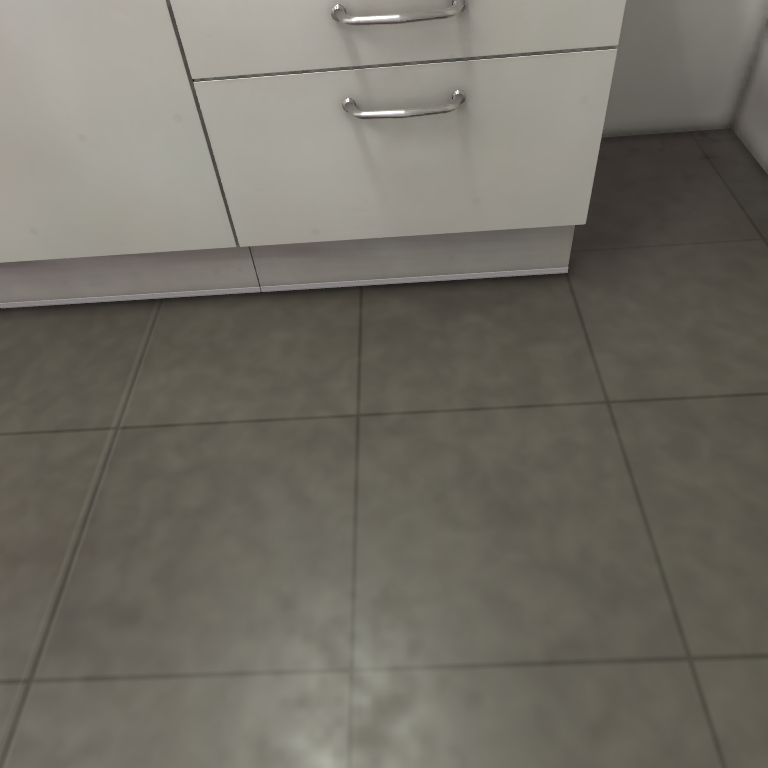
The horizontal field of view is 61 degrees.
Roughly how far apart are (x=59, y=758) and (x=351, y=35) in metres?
0.967

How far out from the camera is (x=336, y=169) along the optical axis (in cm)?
102.6

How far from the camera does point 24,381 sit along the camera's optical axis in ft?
3.818

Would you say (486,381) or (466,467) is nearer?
(466,467)

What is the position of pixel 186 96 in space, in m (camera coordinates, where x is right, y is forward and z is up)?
(-0.286, 0.940, 0.416)

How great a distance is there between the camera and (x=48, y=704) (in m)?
0.781

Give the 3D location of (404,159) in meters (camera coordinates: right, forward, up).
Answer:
(0.032, 1.014, 0.351)

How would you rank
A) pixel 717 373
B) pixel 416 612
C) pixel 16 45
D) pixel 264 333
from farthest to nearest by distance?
pixel 264 333
pixel 717 373
pixel 16 45
pixel 416 612

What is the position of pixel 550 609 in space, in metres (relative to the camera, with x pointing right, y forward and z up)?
(0.209, 0.815, -0.283)

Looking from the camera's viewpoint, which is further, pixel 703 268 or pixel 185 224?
pixel 703 268

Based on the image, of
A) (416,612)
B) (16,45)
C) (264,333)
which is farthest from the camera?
(264,333)

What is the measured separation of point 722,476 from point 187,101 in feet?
3.090

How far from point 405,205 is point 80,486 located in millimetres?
681

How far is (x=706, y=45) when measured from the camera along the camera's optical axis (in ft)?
4.738

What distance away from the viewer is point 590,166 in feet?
3.364

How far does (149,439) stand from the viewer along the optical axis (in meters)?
1.051

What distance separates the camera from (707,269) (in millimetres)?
1235

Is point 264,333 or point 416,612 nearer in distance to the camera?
point 416,612

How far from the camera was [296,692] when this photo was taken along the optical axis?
0.770 metres

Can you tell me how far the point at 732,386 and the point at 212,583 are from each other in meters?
0.846

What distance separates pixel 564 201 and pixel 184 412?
28.41 inches

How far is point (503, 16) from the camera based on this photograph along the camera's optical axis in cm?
86.5

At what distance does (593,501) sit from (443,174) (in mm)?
551
